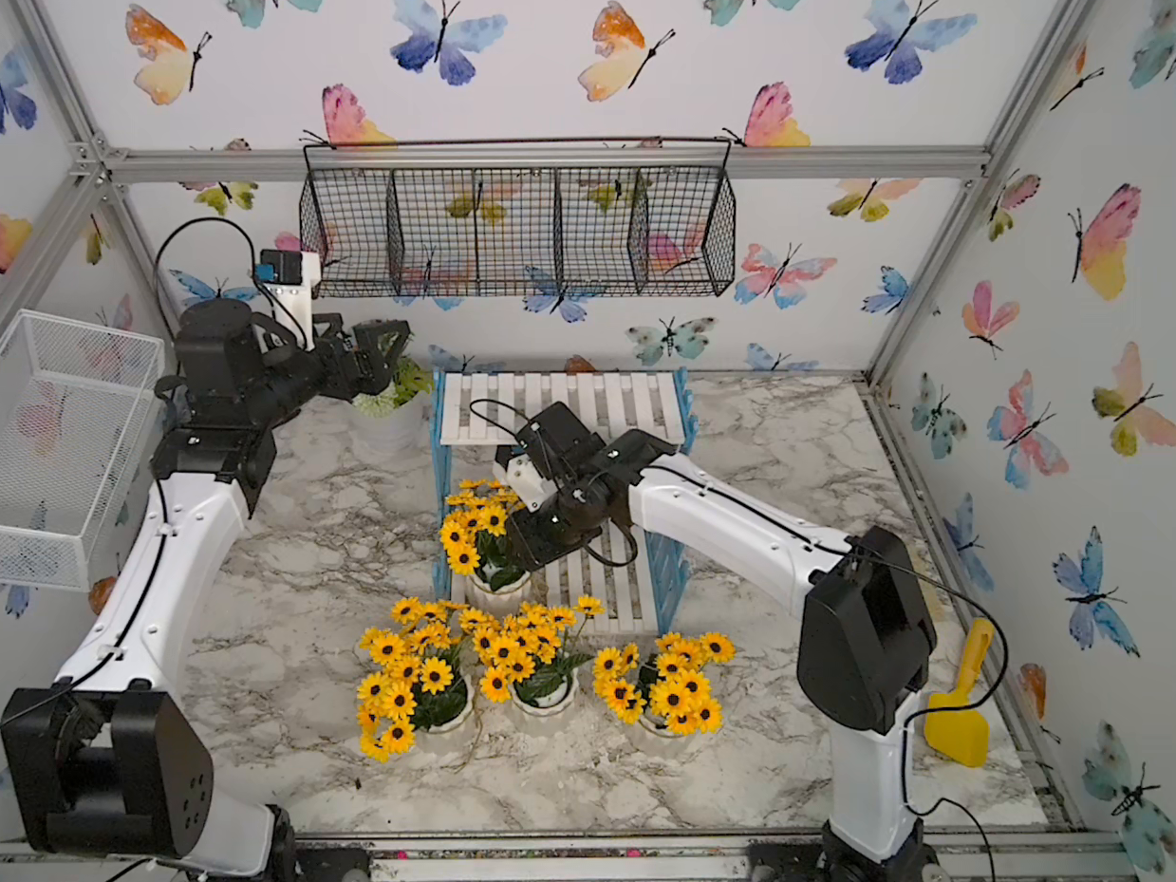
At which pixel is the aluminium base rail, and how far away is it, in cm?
(637, 880), 76.6 cm
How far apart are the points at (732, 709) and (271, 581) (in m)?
0.626
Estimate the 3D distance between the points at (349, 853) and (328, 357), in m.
0.531
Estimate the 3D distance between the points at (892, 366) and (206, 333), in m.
1.115
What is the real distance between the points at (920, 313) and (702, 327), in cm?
33.2
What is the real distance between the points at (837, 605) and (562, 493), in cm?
31.3
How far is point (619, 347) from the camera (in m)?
1.237
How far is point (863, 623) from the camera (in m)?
0.497
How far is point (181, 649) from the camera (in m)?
0.480
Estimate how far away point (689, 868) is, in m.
0.770
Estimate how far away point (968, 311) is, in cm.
103.8
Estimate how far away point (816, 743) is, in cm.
85.2
